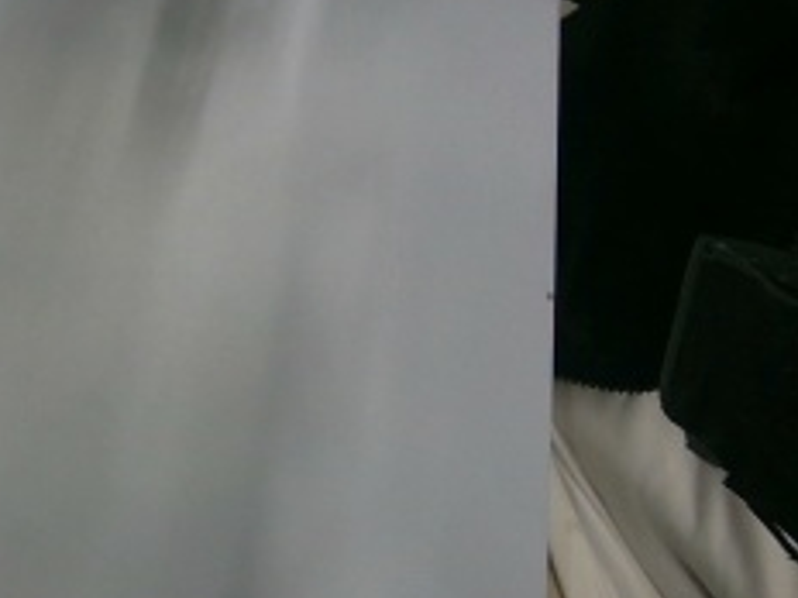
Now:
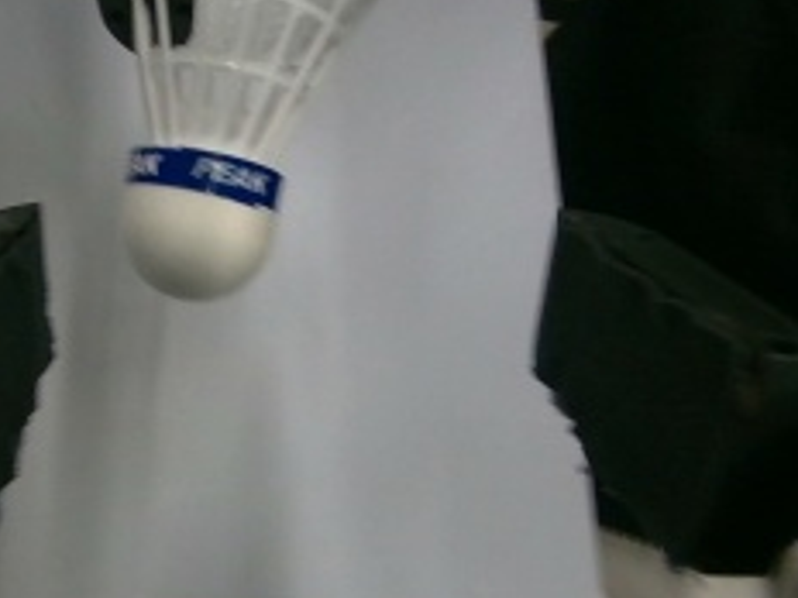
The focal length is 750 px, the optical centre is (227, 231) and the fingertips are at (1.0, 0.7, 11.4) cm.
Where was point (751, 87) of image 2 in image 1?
[713, 21]
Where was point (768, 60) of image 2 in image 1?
[729, 2]
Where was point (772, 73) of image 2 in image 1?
[731, 11]
